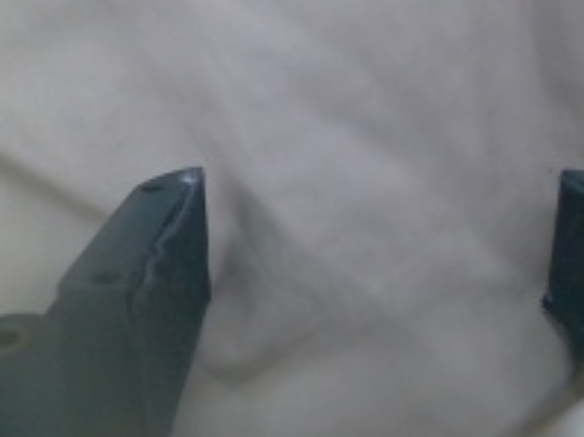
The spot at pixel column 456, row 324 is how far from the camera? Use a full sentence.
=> The spot at pixel column 456, row 324 sits 105 mm from the camera.
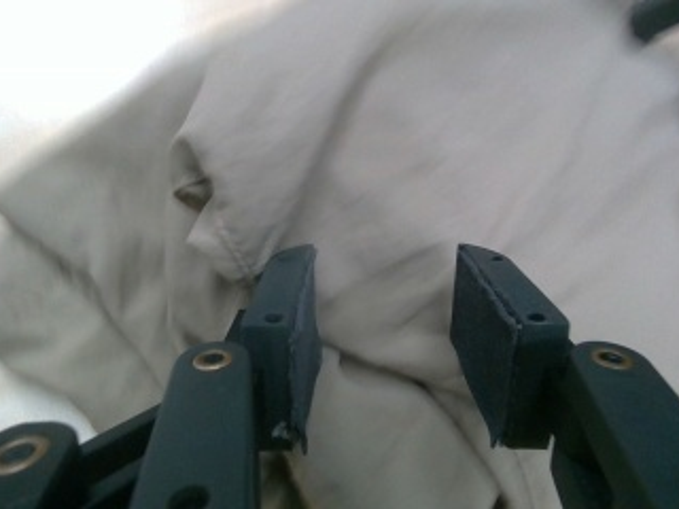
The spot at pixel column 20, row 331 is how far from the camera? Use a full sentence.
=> The spot at pixel column 20, row 331 sits 100 mm from the camera.
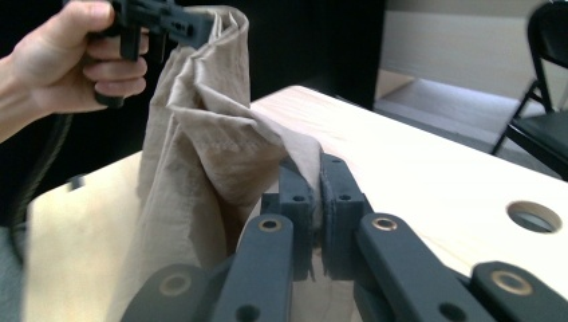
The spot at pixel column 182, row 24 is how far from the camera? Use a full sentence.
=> The spot at pixel column 182, row 24 sits 205 mm from the camera.
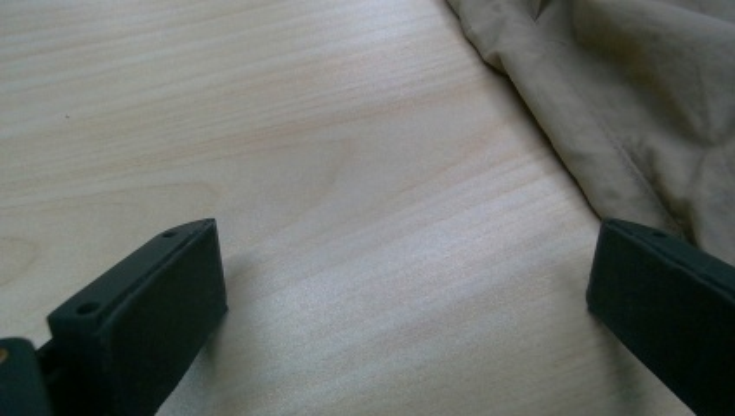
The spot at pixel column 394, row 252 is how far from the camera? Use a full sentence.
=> The spot at pixel column 394, row 252 sits 109 mm from the camera.
